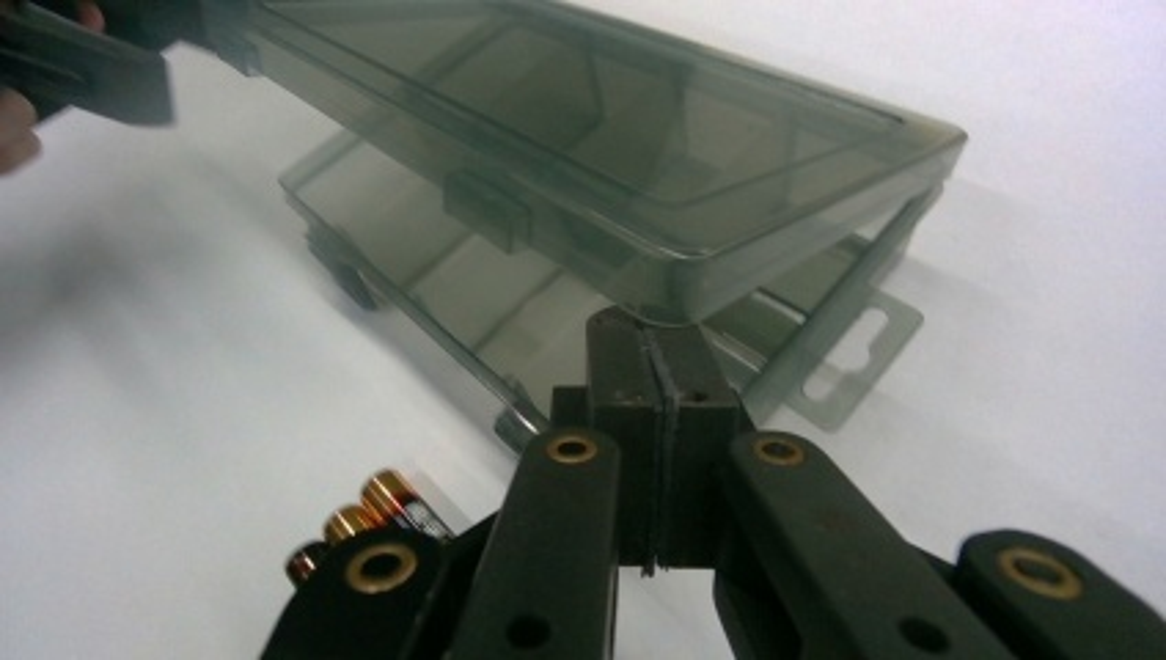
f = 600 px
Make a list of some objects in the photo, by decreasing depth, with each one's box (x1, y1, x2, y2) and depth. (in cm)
- black copper battery: [363, 470, 454, 539]; 18.0 cm
- black copper battery: [324, 503, 380, 544]; 17.9 cm
- black copper battery: [286, 539, 330, 586]; 17.4 cm

